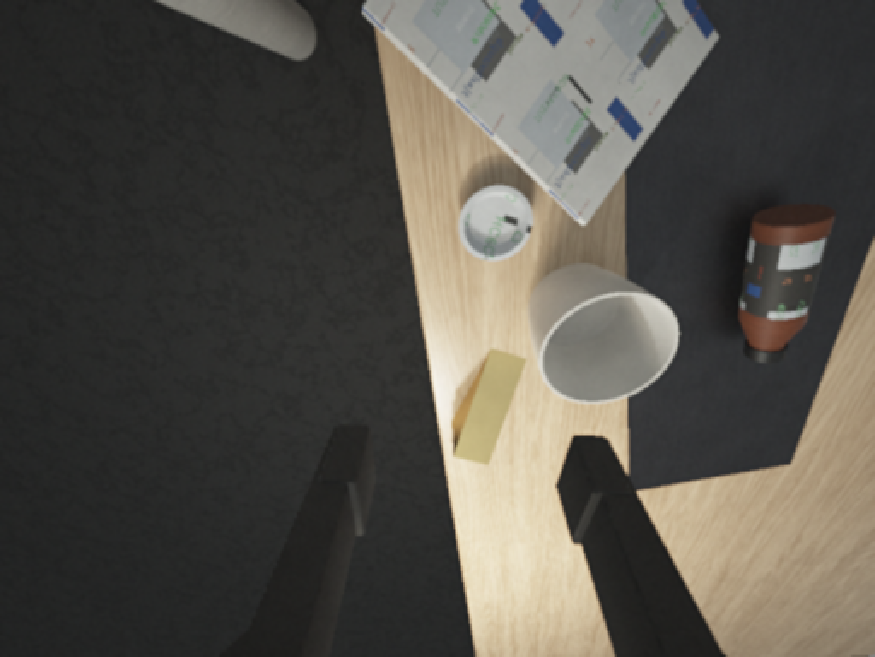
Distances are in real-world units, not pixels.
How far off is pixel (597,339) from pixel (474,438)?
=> 16.3 cm
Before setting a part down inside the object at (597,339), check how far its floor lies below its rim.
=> 7.4 cm
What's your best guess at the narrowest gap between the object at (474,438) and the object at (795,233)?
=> 19.8 cm
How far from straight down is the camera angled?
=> 31°
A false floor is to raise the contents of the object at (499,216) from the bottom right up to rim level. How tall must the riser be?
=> 1.1 cm
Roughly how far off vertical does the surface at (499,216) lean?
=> 90°
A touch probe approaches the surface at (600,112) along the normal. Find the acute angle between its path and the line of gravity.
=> 22°
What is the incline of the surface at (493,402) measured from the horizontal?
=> 24°
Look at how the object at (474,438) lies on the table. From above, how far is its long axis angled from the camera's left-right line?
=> 70°
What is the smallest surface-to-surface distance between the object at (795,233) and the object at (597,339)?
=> 9.6 cm
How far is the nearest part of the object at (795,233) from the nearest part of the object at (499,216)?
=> 17.8 cm
